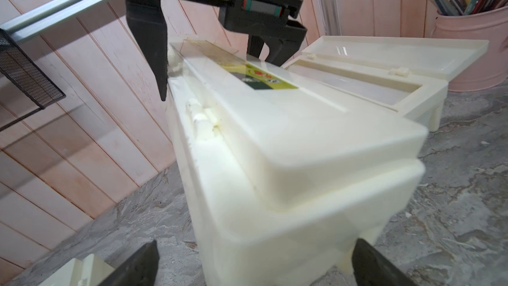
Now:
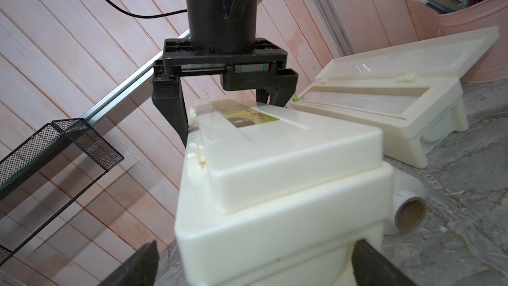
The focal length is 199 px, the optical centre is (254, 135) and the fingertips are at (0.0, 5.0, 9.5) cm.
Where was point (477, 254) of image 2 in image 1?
[433, 238]
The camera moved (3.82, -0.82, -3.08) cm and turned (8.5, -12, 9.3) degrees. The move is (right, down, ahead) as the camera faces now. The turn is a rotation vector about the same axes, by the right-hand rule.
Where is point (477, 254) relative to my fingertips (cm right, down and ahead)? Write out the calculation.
Match in image 1: (433, 238)
Lens distortion: small
Corrected for the turn = (433, 238) rotated by (-8.5, 12, -9.3) degrees = (580, 269)
Disparity in x = 580 - 477 = 103 px
Pixels from centre = 580 - 254 = 326 px
Depth = (focal length * move right - pixels from centre * move ahead) / disparity = (199 * 3.82 - 326 * (-3.08)) / 103 = (760.18 - (-1004.08)) / 103 = 1764.26 / 103 = 17.1 cm
Right of the camera ≈ 19.3 cm
Down from the camera ≈ 9.5 cm
From the fingertips = (right, down, depth) - fingertips = (19.3, 9.5, 17.1) - (0.0, 5.0, 9.5) = (19.3, 4.5, 7.6) cm
Between the fingers? no
